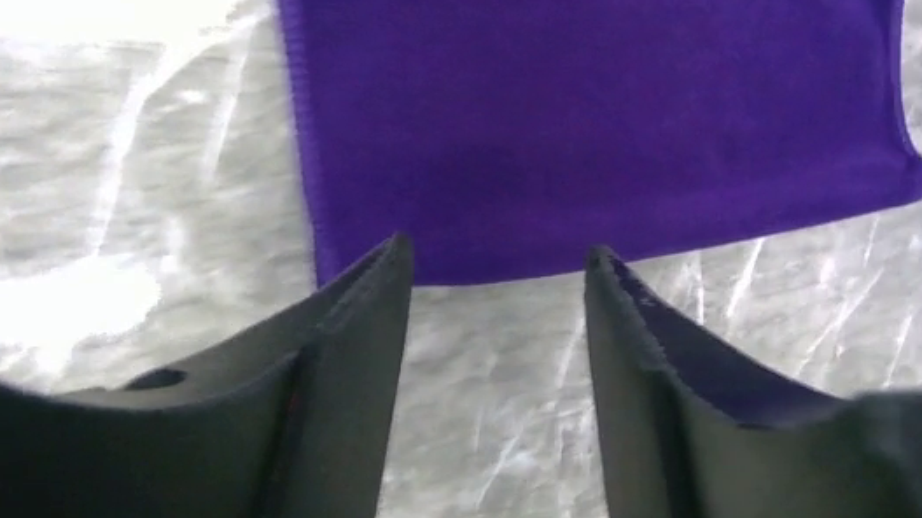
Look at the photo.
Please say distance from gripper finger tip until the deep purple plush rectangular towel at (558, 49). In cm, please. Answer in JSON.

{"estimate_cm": 15.4}

